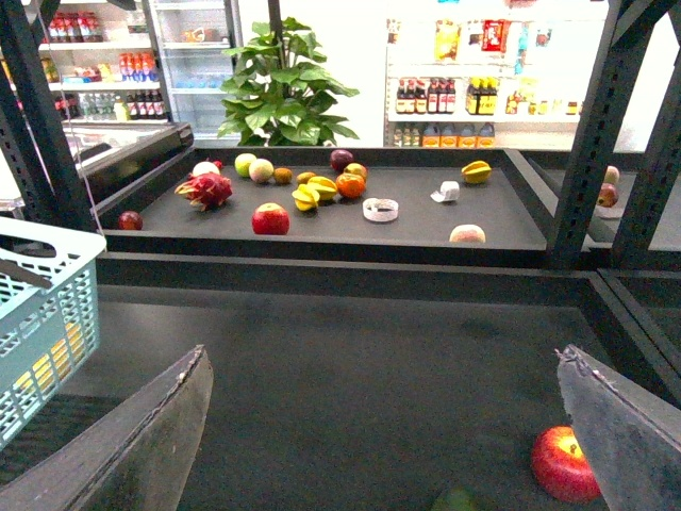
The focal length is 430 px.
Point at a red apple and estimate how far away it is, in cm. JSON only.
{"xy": [270, 217], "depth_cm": 104.2}
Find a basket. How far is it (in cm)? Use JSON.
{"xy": [48, 325], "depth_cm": 49.4}
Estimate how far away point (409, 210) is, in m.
1.177
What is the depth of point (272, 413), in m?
0.606
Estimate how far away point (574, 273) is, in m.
0.788
